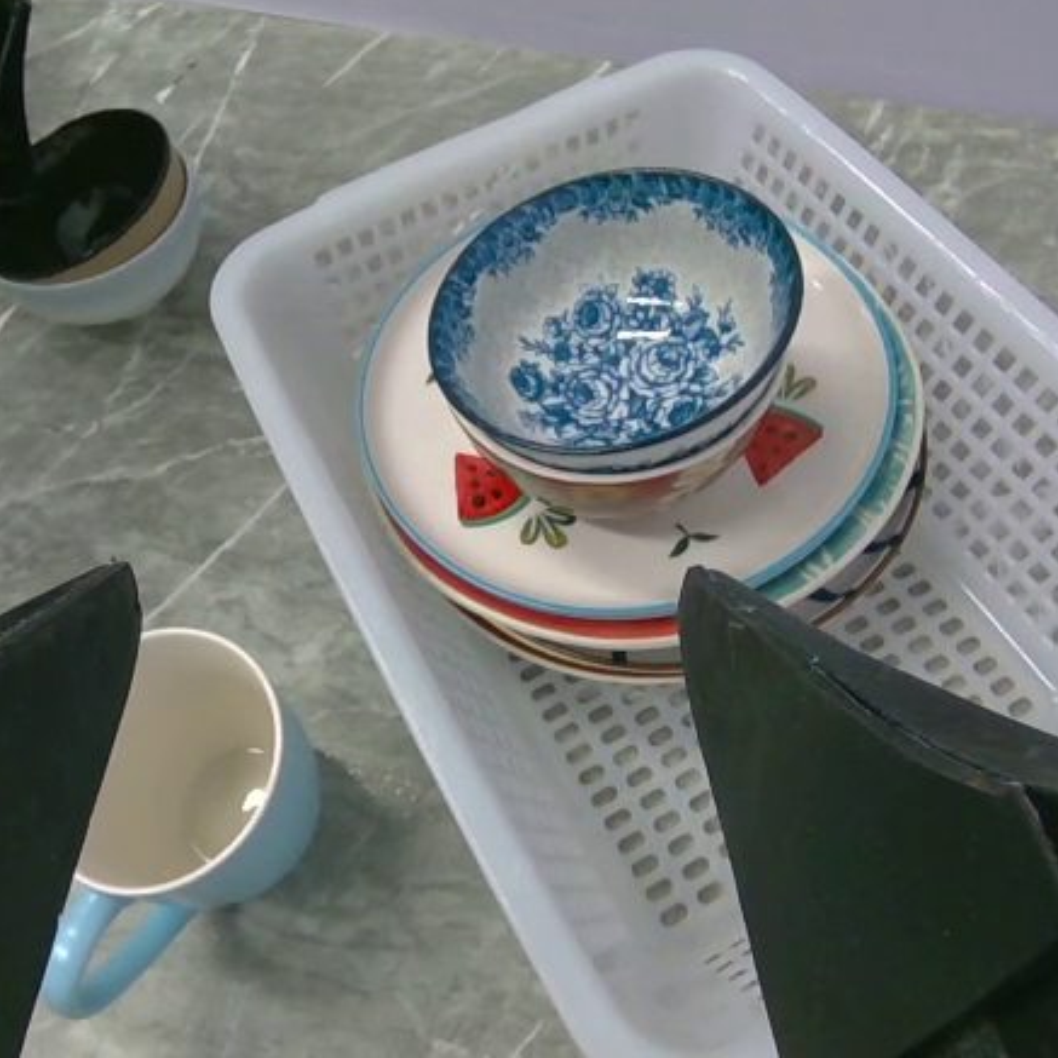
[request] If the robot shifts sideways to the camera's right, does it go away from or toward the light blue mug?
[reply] away from
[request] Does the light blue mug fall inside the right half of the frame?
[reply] no
